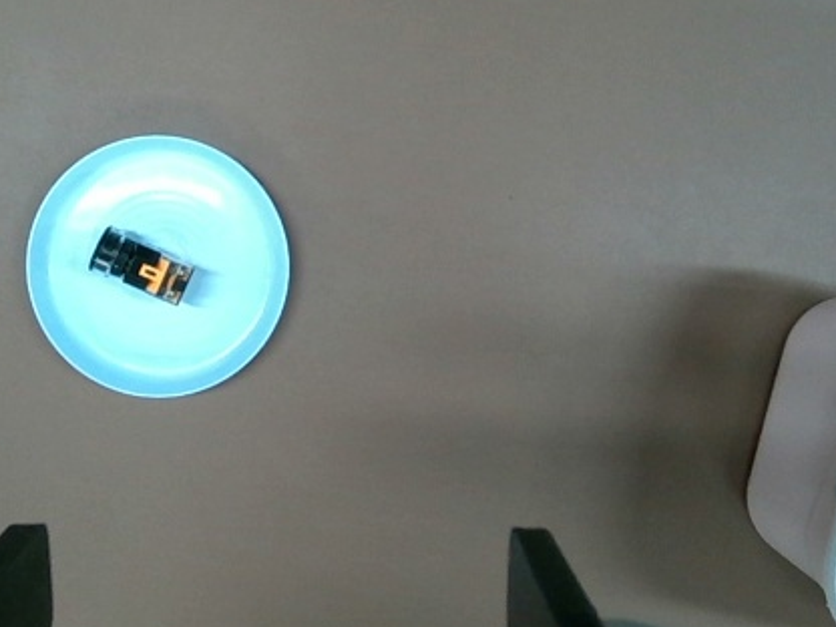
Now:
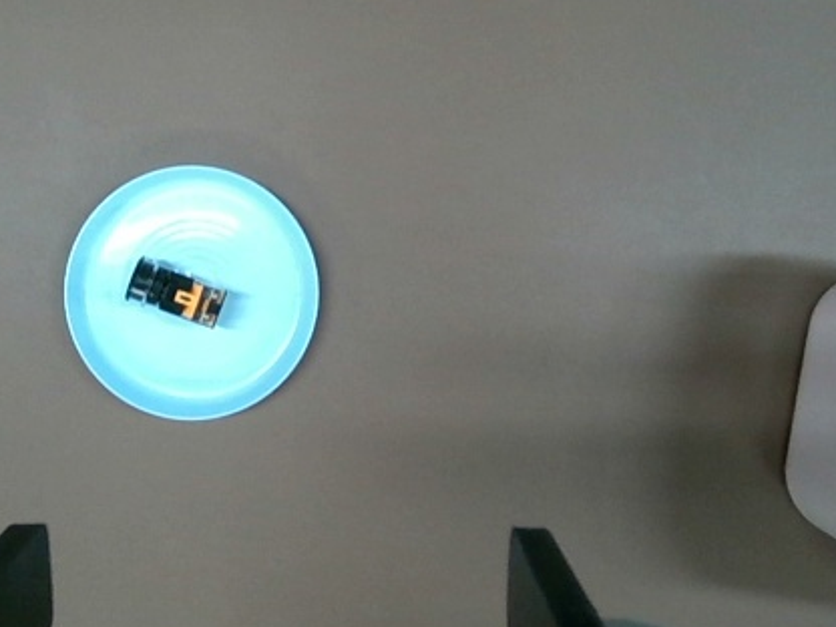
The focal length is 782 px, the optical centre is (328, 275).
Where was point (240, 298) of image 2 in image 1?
[207, 275]
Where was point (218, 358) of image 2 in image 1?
[181, 336]
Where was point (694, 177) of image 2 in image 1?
[682, 186]
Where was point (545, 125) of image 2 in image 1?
[535, 121]
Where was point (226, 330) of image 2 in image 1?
[190, 308]
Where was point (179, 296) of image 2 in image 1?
[145, 270]
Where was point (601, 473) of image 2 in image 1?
[563, 479]
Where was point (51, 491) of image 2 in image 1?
[1, 459]
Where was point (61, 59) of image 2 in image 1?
[38, 13]
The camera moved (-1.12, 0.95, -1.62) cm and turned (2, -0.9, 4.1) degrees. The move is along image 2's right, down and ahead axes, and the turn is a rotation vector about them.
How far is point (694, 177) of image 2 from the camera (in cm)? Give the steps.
In image 1: (682, 186)
Lens distortion: small
With the camera's turn undone = (682, 186) rotated by (-2, 0.9, -4.1) degrees = (689, 187)
Shift in y = 187 - 177 = 10 px
Pixels from centre = 187 - 275 = -88 px
Depth = (focal length * move down - pixels from centre * move ahead) / shift = (782 * 0.95 - (-88) * (-1.62)) / 10 = (742.9 - 142.56) / 10 = 600.34 / 10 = 60.0 cm
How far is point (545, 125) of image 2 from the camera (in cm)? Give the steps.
In image 1: (535, 121)
Lens distortion: small
With the camera's turn undone = (535, 121) rotated by (-2, 0.9, -4.1) degrees = (536, 134)
Shift in x = 536 - 545 = -9 px, too small to triangulate
Estimated depth ≈ 58.9 cm
